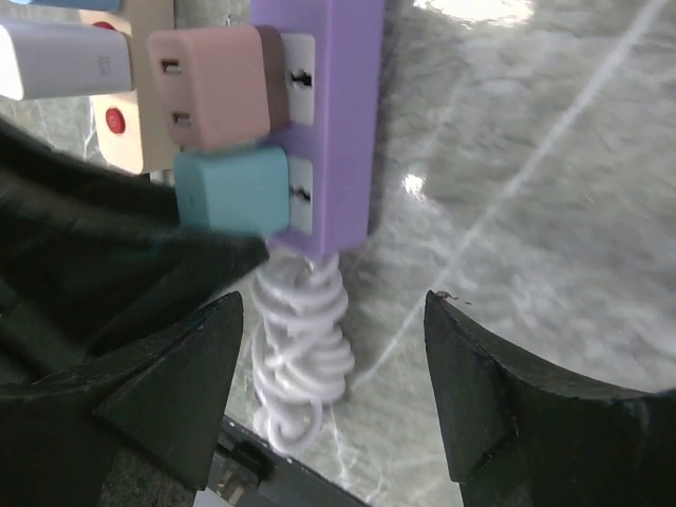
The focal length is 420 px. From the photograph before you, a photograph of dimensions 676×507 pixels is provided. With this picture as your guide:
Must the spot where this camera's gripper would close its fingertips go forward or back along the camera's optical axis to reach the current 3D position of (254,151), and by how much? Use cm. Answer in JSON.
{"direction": "forward", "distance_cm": 2.6}

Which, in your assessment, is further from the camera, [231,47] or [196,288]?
[196,288]

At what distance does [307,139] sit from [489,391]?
12.6 centimetres

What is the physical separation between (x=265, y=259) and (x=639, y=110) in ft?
0.50

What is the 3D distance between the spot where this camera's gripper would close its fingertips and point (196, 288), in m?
0.06

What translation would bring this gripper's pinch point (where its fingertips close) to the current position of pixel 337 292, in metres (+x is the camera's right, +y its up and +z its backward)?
(0.001, -0.003, -0.074)

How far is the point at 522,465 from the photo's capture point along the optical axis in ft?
0.21

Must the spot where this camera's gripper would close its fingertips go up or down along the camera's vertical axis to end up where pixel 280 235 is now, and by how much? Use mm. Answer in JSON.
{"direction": "up", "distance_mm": 26}

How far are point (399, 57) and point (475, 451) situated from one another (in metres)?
0.16

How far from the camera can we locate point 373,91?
0.17 m

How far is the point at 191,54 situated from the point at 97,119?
16.6 centimetres

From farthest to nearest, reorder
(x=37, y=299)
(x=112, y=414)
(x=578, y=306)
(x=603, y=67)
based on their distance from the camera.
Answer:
(x=578, y=306) → (x=603, y=67) → (x=37, y=299) → (x=112, y=414)

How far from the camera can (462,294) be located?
0.21m

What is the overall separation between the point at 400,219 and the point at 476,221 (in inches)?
1.49

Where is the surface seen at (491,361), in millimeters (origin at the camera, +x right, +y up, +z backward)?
(30, -23, -86)

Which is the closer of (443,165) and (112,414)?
(112,414)

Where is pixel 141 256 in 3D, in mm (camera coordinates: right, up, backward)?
(-72, -2, -145)

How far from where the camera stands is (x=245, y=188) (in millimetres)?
172

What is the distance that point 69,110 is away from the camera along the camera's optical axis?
0.33m

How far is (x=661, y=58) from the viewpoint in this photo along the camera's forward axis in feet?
0.45

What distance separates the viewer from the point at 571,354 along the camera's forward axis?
0.617ft

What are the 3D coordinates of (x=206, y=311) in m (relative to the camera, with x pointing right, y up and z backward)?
(-0.042, -0.018, -0.125)

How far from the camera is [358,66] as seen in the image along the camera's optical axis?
0.16 m

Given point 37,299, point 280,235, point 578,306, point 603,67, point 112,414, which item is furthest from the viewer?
point 280,235

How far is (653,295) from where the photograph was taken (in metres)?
0.16

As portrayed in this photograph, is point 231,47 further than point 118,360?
Yes

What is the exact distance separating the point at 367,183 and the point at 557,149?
81 millimetres
